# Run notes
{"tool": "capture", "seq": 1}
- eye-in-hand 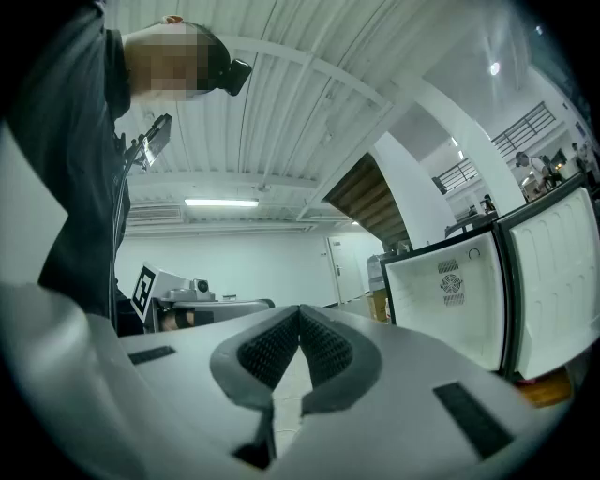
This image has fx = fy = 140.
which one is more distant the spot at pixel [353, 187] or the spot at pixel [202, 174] spot at pixel [353, 187]
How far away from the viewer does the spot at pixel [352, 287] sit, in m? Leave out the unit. 4.14
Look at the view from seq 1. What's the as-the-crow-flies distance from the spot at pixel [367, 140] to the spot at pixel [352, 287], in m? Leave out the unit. 3.89
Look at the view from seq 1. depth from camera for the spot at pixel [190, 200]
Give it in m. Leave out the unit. 1.87
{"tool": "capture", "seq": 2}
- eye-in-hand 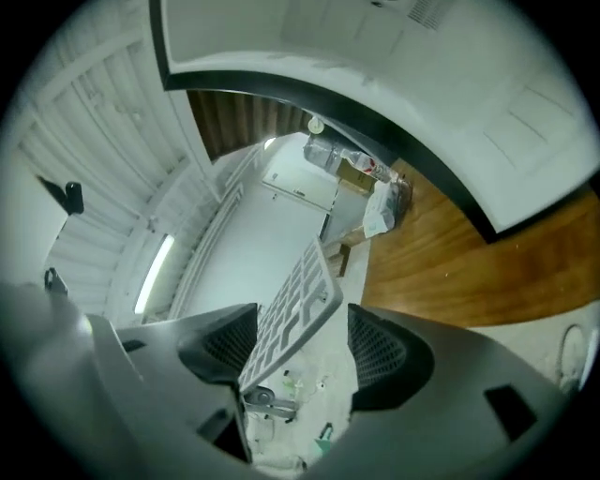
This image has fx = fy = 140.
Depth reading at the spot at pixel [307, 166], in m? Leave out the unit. 4.04
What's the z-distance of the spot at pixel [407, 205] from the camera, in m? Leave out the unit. 0.35
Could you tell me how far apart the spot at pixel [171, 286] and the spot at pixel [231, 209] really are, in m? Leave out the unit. 2.16
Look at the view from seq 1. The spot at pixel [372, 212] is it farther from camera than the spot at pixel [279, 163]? Yes
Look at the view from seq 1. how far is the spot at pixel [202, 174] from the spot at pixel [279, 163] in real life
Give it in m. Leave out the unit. 1.22
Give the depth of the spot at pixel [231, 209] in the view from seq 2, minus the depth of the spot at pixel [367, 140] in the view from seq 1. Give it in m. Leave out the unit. 1.64
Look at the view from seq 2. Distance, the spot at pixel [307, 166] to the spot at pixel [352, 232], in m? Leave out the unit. 3.05
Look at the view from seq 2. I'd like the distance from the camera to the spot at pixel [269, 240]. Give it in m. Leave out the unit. 3.21
